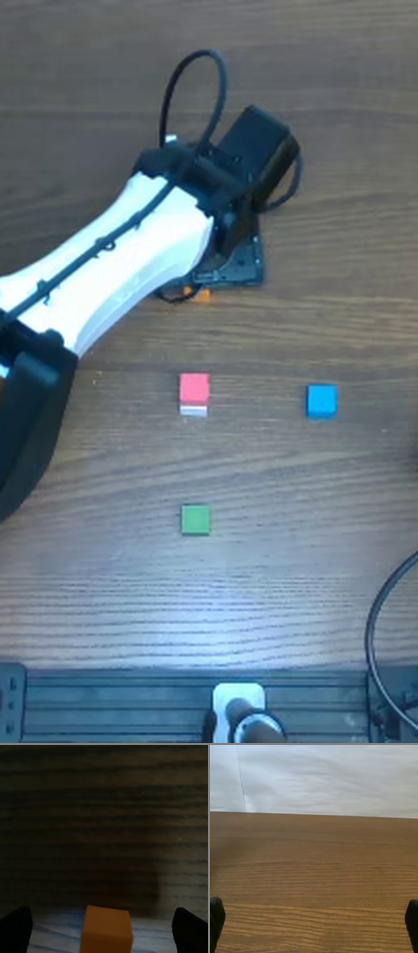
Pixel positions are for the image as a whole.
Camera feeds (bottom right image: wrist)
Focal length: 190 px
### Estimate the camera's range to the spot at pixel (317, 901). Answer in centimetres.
32.0 cm

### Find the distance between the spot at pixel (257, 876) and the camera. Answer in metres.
0.370 m

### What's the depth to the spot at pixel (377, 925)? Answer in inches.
11.2 in

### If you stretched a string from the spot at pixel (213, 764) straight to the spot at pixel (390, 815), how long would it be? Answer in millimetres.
577 mm

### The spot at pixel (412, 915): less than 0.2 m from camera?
yep

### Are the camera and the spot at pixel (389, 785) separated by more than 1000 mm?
nope

